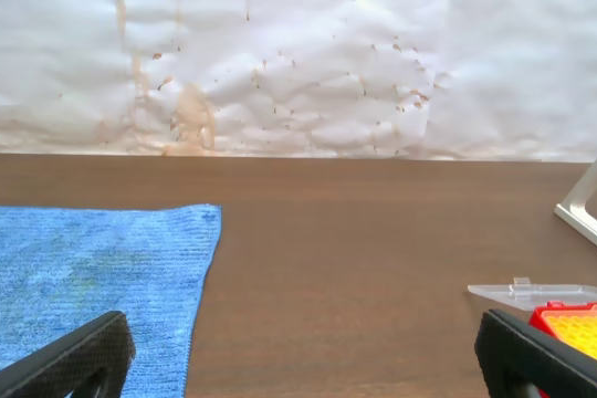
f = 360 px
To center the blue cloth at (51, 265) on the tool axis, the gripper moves 0.259 m to the left and 0.144 m down.
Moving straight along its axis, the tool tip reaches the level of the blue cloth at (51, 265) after 0.202 m.
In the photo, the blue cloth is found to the left of the gripper.
